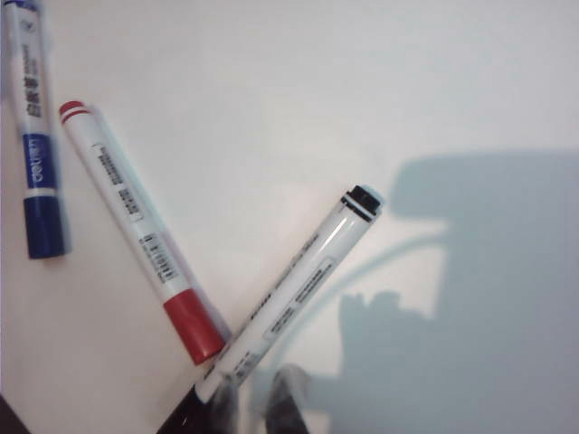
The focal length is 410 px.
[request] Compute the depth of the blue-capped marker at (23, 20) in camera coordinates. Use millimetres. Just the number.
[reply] 221
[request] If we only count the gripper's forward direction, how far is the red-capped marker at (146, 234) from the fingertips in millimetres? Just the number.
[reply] 98
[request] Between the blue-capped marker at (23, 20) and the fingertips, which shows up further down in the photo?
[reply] the fingertips
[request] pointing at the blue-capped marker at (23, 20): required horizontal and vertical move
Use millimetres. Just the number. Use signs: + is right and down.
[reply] -142, -56
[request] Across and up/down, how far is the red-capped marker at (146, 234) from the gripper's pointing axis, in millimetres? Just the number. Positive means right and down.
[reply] -63, 28
